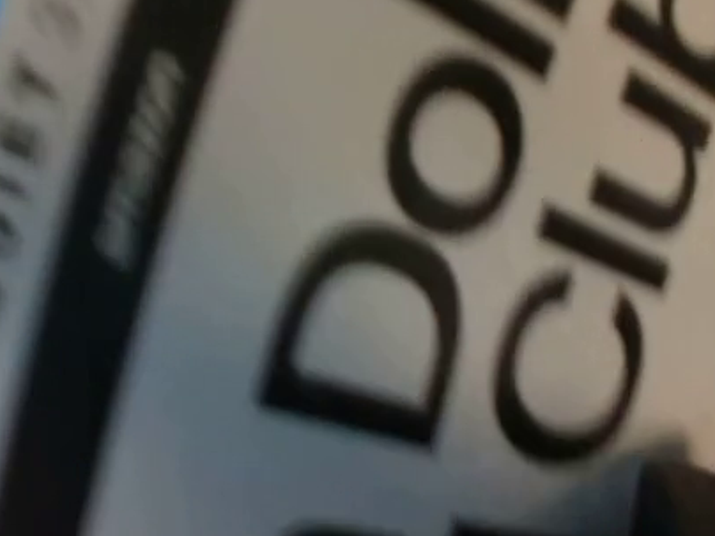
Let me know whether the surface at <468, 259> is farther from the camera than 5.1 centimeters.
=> Yes.
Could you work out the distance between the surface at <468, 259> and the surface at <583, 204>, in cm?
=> 1.7 centimeters.
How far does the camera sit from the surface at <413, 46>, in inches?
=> 3.6 inches.
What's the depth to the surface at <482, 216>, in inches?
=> 4.0 inches.
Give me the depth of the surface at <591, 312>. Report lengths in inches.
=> 4.5 inches.
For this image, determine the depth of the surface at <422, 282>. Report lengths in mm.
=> 97 millimeters.
